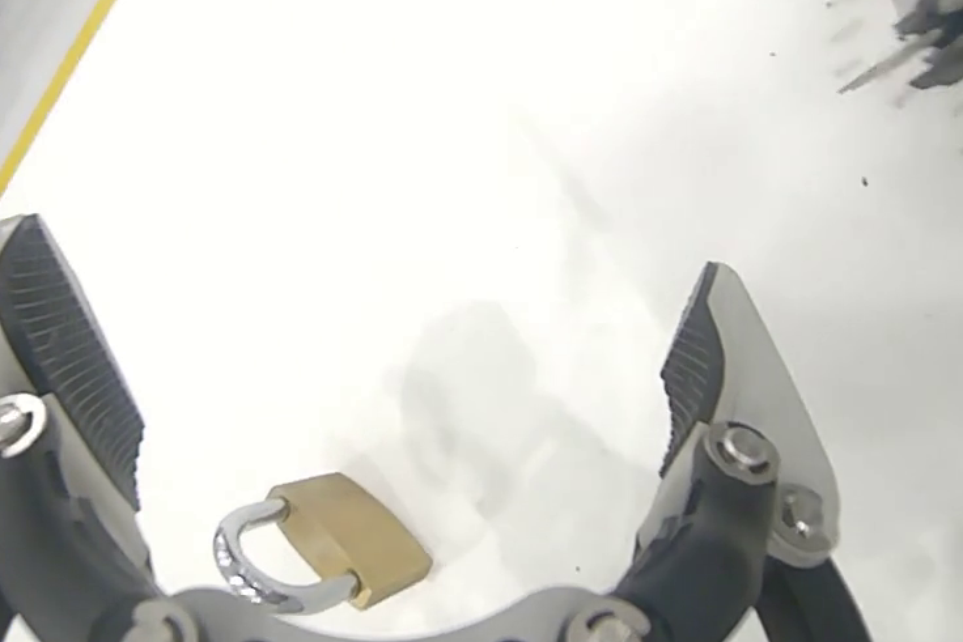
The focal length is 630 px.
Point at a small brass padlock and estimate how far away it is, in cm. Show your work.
Pixel: (363, 557)
Endpoints: (282, 485), (345, 601)
Apparent span = sqrt((345 - 282)^2 + (601 - 485)^2) = 132 px
True span ≈ 3.9 cm
Depth = focal length * true span / apparent span = 630 * 3.9 / 132 = 18.6 cm
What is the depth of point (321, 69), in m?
0.250
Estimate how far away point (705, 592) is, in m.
0.068
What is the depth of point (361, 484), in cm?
20.9
